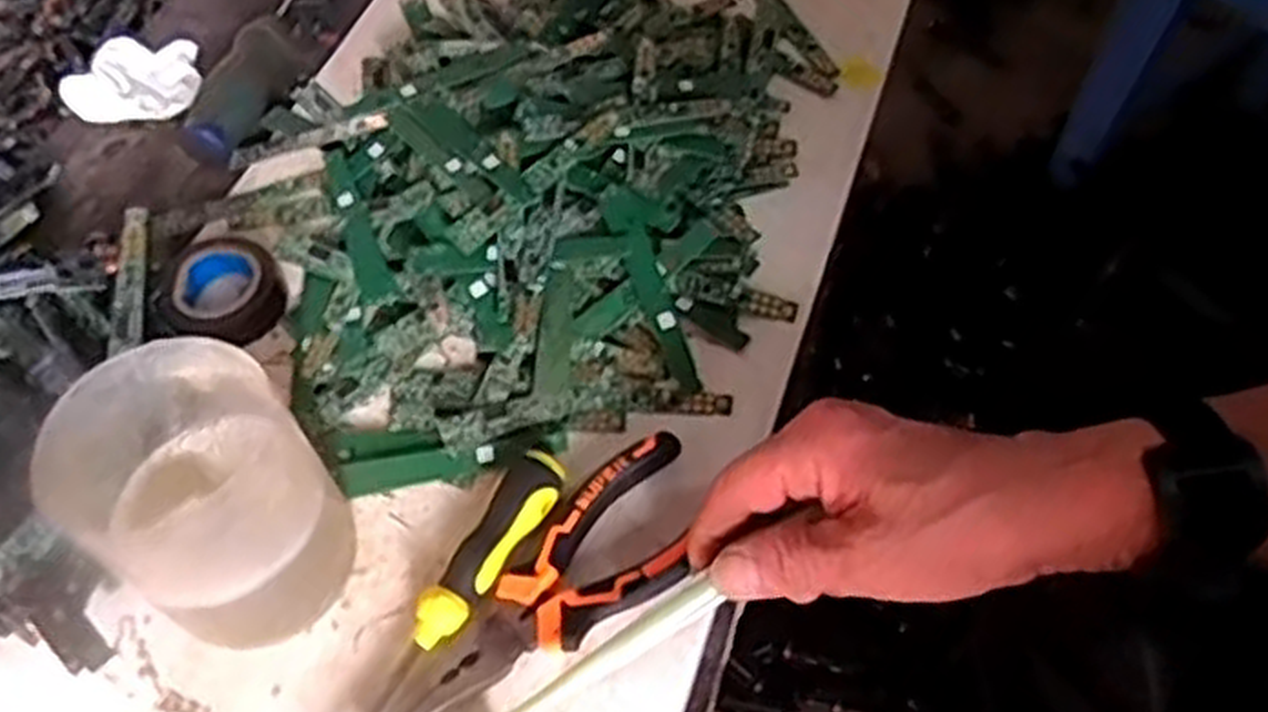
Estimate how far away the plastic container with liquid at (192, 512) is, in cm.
38.6
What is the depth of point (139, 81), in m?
0.59
